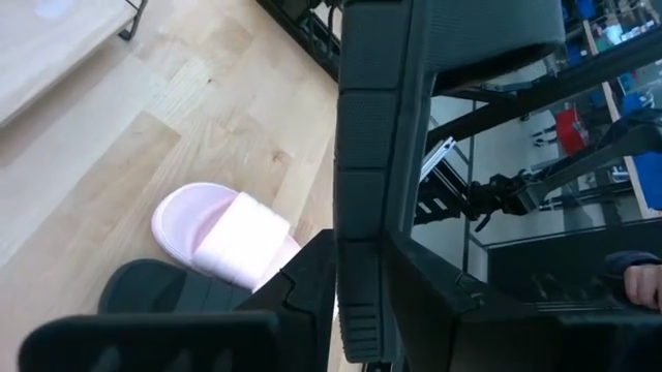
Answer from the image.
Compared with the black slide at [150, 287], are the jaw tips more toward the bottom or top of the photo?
top
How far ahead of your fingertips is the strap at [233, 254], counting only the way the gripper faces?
7.8 in
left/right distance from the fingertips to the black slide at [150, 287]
left 7.1 in
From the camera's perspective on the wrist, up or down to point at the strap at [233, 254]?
down
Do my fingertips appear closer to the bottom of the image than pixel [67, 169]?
yes
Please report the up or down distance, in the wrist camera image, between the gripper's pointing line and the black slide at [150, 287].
down 5.3 in
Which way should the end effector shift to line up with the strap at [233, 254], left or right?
left
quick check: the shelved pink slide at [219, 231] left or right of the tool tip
left
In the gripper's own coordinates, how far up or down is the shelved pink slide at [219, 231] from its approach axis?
down 4.0 in
